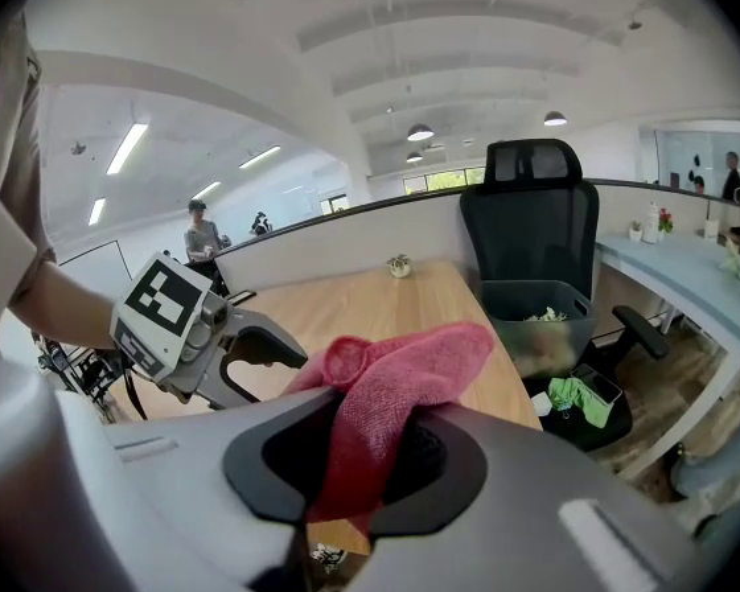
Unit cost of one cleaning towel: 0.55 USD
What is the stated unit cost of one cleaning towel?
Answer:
The stated unit cost of one cleaning towel is 0.55 USD.
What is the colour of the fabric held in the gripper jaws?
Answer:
Pinkish red
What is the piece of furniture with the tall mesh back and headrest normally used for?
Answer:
Sitting at a desk
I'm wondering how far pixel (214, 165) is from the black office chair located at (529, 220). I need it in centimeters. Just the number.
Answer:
649.2
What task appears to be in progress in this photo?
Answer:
A hand-held gripper is picking up or moving a piece of fabric above a desk.
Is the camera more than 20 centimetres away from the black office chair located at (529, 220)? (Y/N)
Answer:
Y
